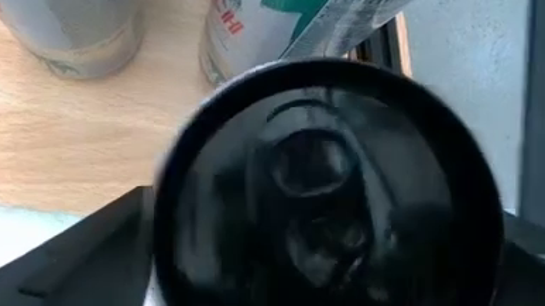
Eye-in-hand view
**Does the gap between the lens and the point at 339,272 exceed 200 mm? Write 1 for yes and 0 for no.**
0

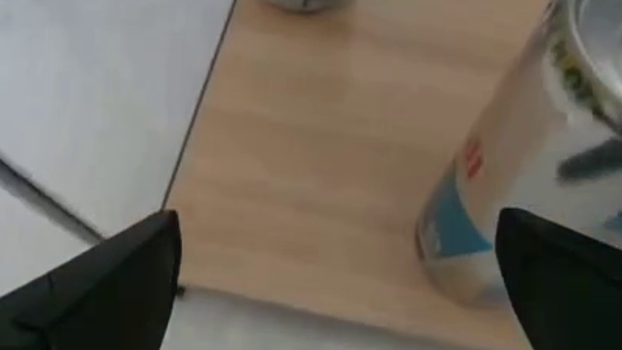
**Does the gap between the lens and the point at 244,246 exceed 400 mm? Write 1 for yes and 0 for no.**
0

